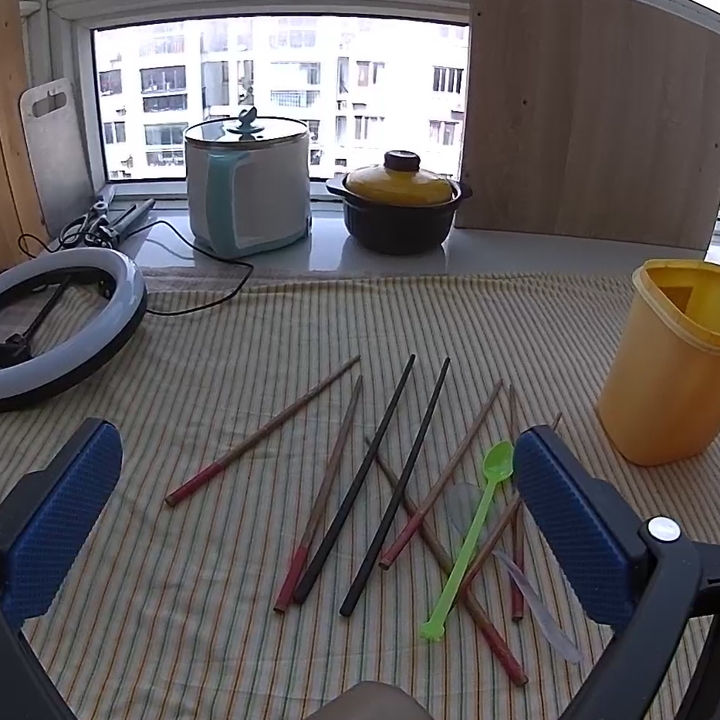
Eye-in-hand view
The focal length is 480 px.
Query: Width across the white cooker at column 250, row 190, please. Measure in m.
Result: ~0.159 meters
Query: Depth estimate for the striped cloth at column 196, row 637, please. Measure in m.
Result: ~0.211 meters
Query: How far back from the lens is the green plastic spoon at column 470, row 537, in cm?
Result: ~26.4 centimeters
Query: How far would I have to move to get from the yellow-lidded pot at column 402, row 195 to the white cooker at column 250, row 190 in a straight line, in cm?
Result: ~18.8 centimeters
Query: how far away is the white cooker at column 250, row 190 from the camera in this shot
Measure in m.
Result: ~0.553 meters
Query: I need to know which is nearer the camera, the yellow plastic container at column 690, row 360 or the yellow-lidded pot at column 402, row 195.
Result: the yellow plastic container
